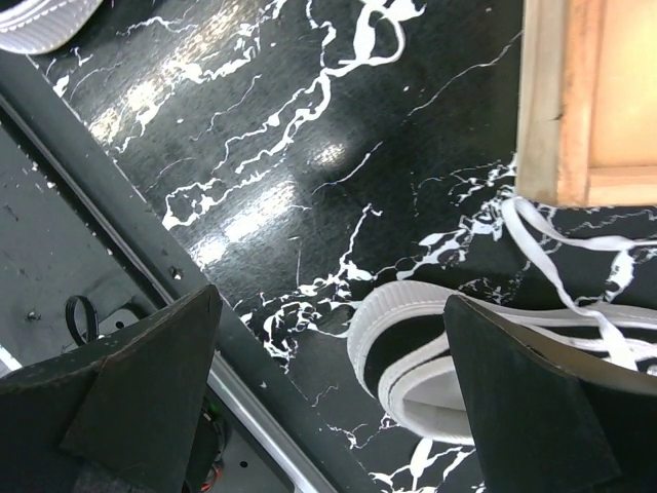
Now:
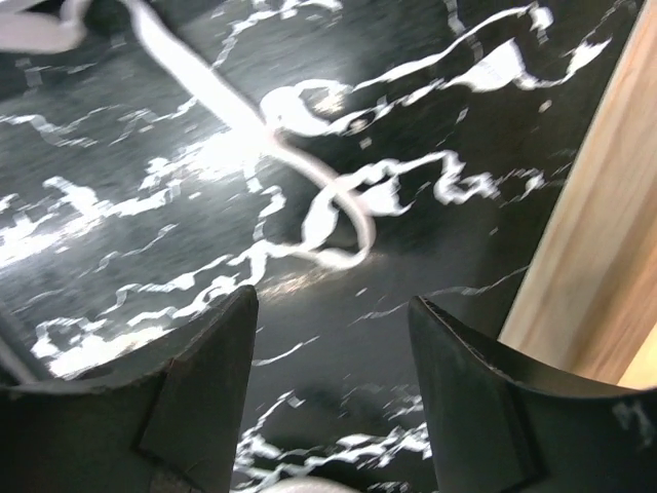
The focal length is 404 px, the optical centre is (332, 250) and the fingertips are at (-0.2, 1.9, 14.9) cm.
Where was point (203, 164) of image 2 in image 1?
[276, 18]
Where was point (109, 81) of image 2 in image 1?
out of view
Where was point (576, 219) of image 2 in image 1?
out of view
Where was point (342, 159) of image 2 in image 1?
out of view
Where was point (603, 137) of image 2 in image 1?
out of view
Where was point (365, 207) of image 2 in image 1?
[393, 16]
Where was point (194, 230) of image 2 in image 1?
[275, 74]
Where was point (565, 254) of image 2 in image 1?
out of view
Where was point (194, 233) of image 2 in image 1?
[276, 76]
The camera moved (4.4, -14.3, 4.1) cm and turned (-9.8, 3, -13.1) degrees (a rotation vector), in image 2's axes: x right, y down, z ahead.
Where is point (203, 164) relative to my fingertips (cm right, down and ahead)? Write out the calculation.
Same point in image 1: (276, 18)
Lens distortion: small
Corrected for the turn = (276, 18) rotated by (9.8, -3, 13.1) degrees = (316, -97)
Disparity in y = -97 − 164 = -261 px
Pixels from centre = -97 − 250 = -347 px
Depth = (focal length × move down − pixels from centre × move ahead) ÷ disparity = (404 × (-14.3) − (-347) × 4.1) ÷ (-261) = (-5777.2 − (-1422.7)) ÷ (-261) = -4354.5 ÷ (-261) = 16.7 cm
Right of the camera = (x − centre x) × depth ÷ focal length = (203 − 332) × 16.7 ÷ 404 = -5.3 cm
Down from the camera = (y − centre y) × depth ÷ focal length = (164 − 250) × 16.7 ÷ 404 = -3.6 cm
Offset = (right, down, depth) − fingertips = (-5.3, -3.6, 16.7) − (-0.2, 1.9, 14.9) = (-5.1, -5.5, 1.8) cm
Would the fingertips close on that exact spot? no
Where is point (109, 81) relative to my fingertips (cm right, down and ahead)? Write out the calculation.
Same point in image 1: out of view, so can't triangulate
Depth ≈ 15.3 cm
Right of the camera ≈ -8.6 cm
Down from the camera ≈ -6.5 cm
Offset = (right, down, depth) − fingertips = (-8.6, -6.5, 15.3) − (-0.2, 1.9, 14.9) = (-8.4, -8.4, 0.4) cm
Would the fingertips close on that exact spot? no
